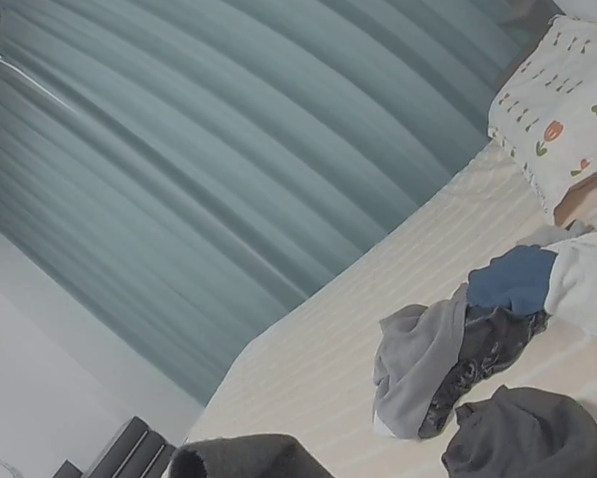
| the spot at 288,78 z-depth | 1.65 metres |
| farther of the spot at 128,83 and the spot at 134,226 | the spot at 134,226 |
| the spot at 227,359 z-depth | 2.65 metres |
| the spot at 134,226 → the spot at 12,464 length | 2.11 metres |
| depth to the spot at 12,464 | 1.97 metres |
| the spot at 2,61 depth | 1.87 metres |
| the spot at 9,467 camera range | 1.94 metres |
| Euclidean distance the spot at 128,83 to the spot at 2,61 | 1.04 metres |
